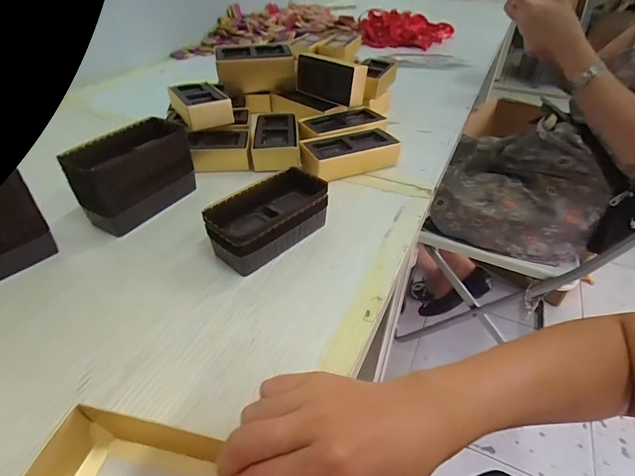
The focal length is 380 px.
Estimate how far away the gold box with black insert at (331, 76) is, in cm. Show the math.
Opposite edges: (296, 72), (364, 88)
Real span ≈ 10.6 cm
Apparent span = √((364 − 296)² + (88 − 72)²) = 70 px
Depth = focal length × real span ÷ apparent span = 380 × 10.6 ÷ 70 = 57.5 cm
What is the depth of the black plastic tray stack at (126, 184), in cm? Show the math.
Opposite edges: (75, 197), (189, 143)
Real span ≈ 13.4 cm
Apparent span = √((189 − 75)² + (197 − 143)²) = 126 px
Depth = focal length × real span ÷ apparent span = 380 × 13.4 ÷ 126 = 40.4 cm
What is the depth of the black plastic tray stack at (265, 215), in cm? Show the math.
Opposite edges: (211, 246), (328, 187)
Real span ≈ 12.5 cm
Apparent span = √((328 − 211)² + (246 − 187)²) = 131 px
Depth = focal length × real span ÷ apparent span = 380 × 12.5 ÷ 131 = 36.3 cm
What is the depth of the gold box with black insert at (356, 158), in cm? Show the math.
Opposite edges: (301, 163), (400, 146)
Real span ≈ 12.8 cm
Apparent span = √((400 − 301)² + (163 − 146)²) = 100 px
Depth = focal length × real span ÷ apparent span = 380 × 12.8 ÷ 100 = 48.6 cm
